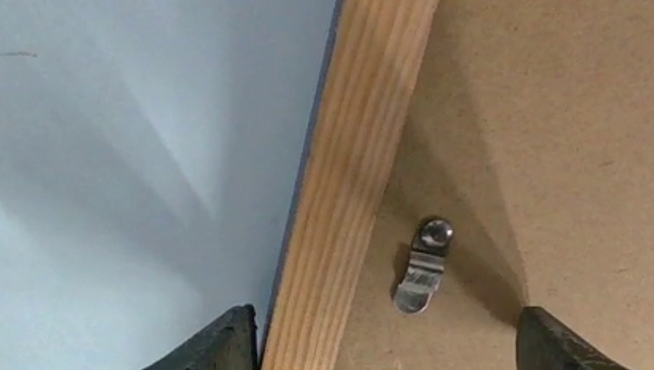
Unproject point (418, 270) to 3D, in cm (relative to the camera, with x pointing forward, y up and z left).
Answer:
(14.8, -1.9, -2.0)

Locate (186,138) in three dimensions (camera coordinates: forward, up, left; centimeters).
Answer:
(14.2, 0.9, 2.8)

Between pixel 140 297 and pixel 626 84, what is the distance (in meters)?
0.114

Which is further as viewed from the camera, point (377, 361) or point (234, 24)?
point (377, 361)

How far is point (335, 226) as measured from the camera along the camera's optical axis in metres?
0.136

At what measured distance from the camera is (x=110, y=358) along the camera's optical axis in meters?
0.164

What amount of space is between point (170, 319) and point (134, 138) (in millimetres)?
44

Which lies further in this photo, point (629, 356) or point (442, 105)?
point (629, 356)

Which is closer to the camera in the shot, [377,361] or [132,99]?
[132,99]

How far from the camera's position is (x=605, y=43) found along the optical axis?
0.129 m

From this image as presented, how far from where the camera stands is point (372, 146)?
13.0 centimetres

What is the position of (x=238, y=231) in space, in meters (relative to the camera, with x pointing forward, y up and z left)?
(0.150, -0.010, 0.019)

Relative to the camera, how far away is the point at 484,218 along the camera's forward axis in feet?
0.471

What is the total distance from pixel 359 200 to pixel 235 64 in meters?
0.035

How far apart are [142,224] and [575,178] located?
92 mm

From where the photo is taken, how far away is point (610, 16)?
5.01 inches

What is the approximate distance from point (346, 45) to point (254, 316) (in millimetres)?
63

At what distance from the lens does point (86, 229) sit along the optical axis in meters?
0.150

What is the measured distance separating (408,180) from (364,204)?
0.011 meters

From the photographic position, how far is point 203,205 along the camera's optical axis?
148 millimetres

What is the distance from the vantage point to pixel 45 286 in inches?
6.13
